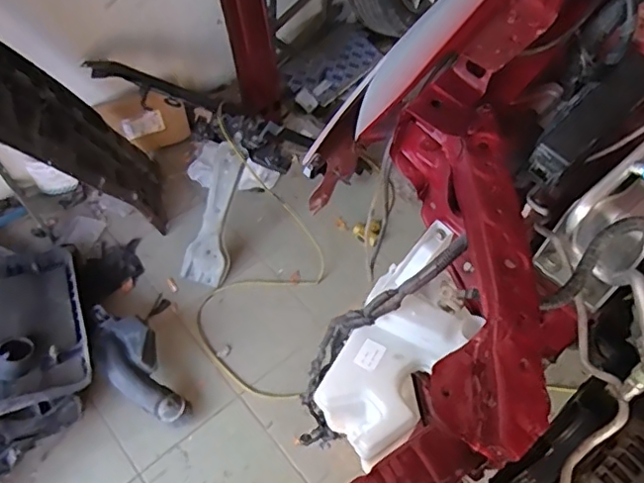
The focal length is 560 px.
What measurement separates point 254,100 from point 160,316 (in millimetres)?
714

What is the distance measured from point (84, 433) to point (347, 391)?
951 mm

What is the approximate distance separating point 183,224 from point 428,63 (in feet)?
4.372

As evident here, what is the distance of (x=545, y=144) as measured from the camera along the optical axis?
0.579 meters

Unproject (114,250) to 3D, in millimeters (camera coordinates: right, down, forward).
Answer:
(-624, 28, 1690)

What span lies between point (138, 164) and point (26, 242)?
0.423 metres

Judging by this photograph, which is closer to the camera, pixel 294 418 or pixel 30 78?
pixel 30 78

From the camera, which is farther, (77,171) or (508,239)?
(77,171)

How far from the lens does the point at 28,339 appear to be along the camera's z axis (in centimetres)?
140.0

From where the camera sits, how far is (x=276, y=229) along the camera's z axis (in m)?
1.756

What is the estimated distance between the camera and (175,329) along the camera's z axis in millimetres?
1581

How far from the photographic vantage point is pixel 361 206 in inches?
70.06

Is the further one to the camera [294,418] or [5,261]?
[5,261]

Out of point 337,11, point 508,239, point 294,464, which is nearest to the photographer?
point 508,239

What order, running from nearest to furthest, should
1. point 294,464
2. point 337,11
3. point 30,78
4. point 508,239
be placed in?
1. point 508,239
2. point 30,78
3. point 294,464
4. point 337,11

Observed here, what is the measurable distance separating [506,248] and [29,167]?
159.1 cm

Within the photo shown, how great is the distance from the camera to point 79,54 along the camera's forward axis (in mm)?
1618

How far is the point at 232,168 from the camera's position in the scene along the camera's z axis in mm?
1592

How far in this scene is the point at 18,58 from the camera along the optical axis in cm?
133.8

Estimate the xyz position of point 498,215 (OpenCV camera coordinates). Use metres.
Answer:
(0.170, -0.025, 0.543)

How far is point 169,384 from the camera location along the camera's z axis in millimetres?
1430

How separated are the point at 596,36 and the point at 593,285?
0.920 ft

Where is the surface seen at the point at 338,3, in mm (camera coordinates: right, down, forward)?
(66, -930, 2200)
